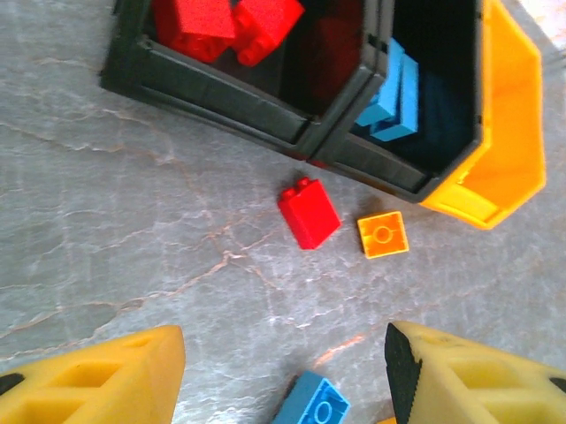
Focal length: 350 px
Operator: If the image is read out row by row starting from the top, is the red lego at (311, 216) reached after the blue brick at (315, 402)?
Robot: no
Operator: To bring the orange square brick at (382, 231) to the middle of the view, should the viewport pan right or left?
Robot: right
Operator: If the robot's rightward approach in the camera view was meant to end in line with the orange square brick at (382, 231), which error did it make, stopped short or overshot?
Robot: stopped short
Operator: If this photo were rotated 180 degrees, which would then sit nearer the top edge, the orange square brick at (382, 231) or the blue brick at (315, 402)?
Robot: the blue brick
